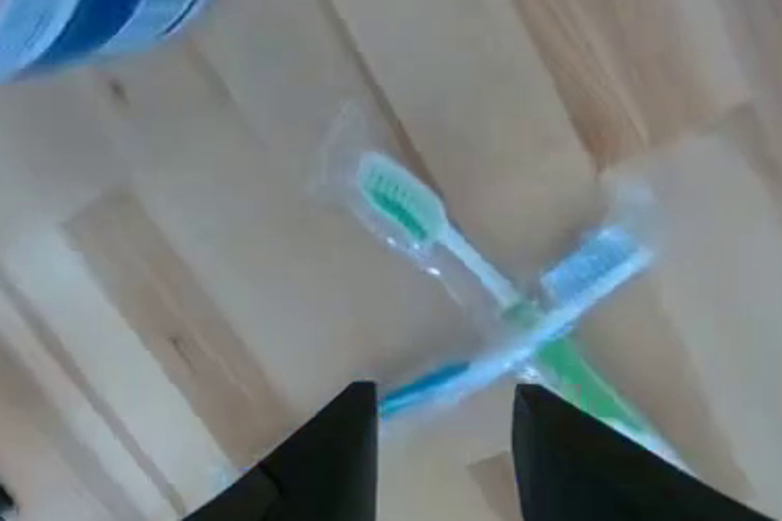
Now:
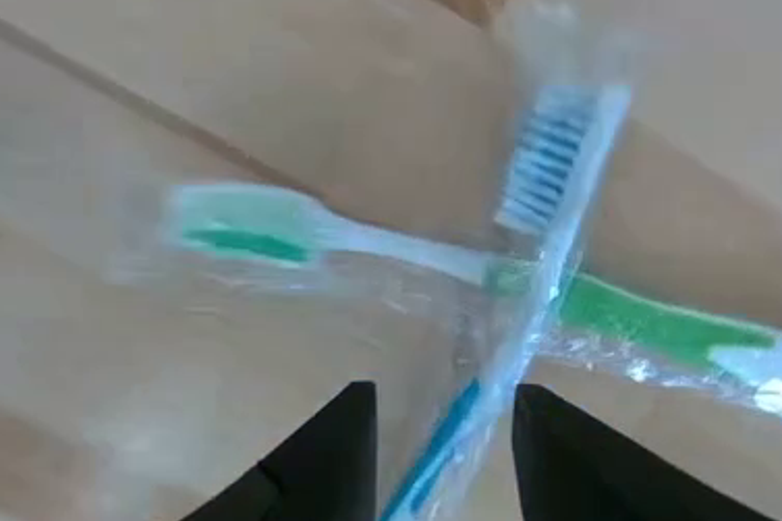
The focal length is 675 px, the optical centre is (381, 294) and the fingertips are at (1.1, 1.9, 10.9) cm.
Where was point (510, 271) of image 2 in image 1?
[529, 310]
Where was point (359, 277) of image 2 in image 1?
[445, 268]
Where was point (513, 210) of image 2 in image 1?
[552, 280]
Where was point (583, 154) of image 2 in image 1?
[610, 274]
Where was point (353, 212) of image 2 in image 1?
[460, 227]
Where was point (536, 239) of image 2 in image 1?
[555, 304]
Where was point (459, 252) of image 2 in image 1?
[507, 285]
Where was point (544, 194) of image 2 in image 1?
[575, 282]
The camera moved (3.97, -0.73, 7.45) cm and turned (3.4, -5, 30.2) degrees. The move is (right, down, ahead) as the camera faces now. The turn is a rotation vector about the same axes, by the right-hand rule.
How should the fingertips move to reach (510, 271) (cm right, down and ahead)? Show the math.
In image 1: (529, 310)
Lens distortion: small
Without the rotation = (529, 310) rotated by (-3.4, 5, -30.2) degrees = (587, 255)
Parallax in x = 587 - 510 = 77 px
Pixels from centre = 587 - 381 = 206 px
Depth = (focal length × move right - pixels from centre × move ahead) / parallax = (675 × 3.97 - 206 × 7.45) / 77 = (2679.75 - 1534.7) / 77 = 1145.05 / 77 = 14.9 cm
Right of the camera = (x - centre x) × depth / focal length = (510 - 381) × 14.9 / 675 = 2.8 cm
Down from the camera = (y - centre y) × depth / focal length = (271 - 294) × 14.9 / 675 = -0.5 cm
From the fingertips = (right, down, depth) - fingertips = (2.8, -0.5, 14.9) - (1.1, 1.9, 10.9) = (1.7, -2.4, 4.0) cm
Would closing now pinch that exact spot? no
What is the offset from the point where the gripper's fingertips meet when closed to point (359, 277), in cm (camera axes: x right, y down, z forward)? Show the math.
In image 1: (445, 268)
Lens distortion: small
Without the rotation = (445, 268) rotated by (-3.4, 5, -30.2) degrees = (490, 262)
Parallax in x = 490 - 359 = 131 px
Pixels from centre = 490 - 381 = 109 px
Depth = (focal length × move right - pixels from centre × move ahead) / parallax = (675 × 3.97 - 109 × 7.45) / 131 = (2679.75 - 812.05) / 131 = 1867.7 / 131 = 14.3 cm
Right of the camera = (x - centre x) × depth / focal length = (359 - 381) × 14.3 / 675 = -0.5 cm
Down from the camera = (y - centre y) × depth / focal length = (277 - 294) × 14.3 / 675 = -0.4 cm
From the fingertips = (right, down, depth) - fingertips = (-0.5, -0.4, 14.3) - (1.1, 1.9, 10.9) = (-1.6, -2.3, 3.4) cm
Would closing now pinch that exact spot? no
